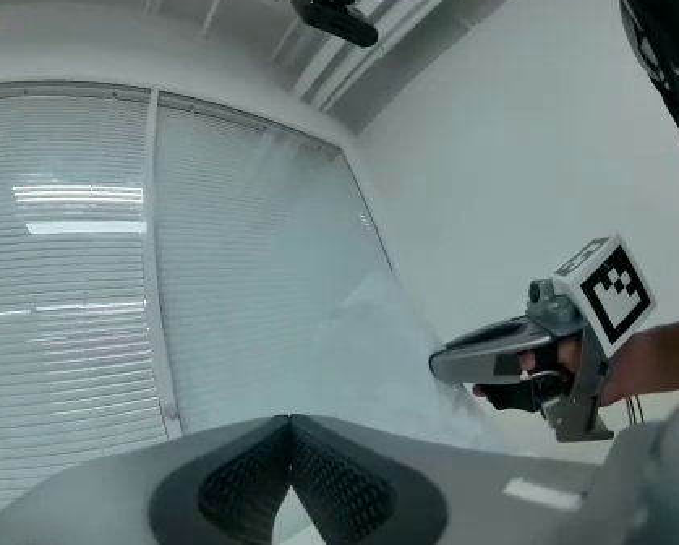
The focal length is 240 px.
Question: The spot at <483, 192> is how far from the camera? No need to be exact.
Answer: About 1192 millimeters.

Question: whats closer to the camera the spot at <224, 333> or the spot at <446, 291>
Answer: The nearer one is the spot at <224, 333>.

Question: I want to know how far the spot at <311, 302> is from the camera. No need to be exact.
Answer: Somewhere near 835 millimeters.

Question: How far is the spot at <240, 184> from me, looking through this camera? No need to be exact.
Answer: About 833 millimeters.

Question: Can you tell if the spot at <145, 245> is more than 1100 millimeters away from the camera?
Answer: No.

